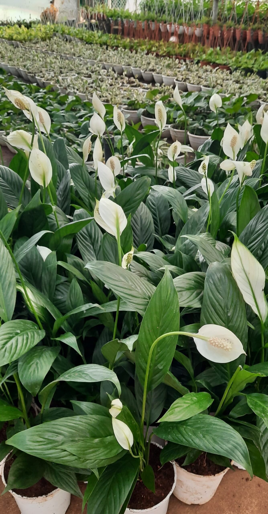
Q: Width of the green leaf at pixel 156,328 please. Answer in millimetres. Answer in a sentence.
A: Width-wise, the green leaf at pixel 156,328 comes in at 67mm.
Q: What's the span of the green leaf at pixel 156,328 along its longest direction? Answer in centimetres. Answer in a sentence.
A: The actual length of the green leaf at pixel 156,328 is close to 21.8cm.
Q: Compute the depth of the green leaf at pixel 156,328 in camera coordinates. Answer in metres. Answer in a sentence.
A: In camera coordinates, the green leaf at pixel 156,328 has a depth of 0.914m.
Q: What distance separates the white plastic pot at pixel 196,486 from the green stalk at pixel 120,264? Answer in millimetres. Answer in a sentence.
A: From the white plastic pot at pixel 196,486 to the green stalk at pixel 120,264 it is 500mm.
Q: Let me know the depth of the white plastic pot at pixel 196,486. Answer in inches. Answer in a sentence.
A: The distance between the lens and the white plastic pot at pixel 196,486 is 42.6in.
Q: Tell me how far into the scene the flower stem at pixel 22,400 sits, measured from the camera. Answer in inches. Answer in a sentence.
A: In this image, the depth of the flower stem at pixel 22,400 is roughly 40.1in.
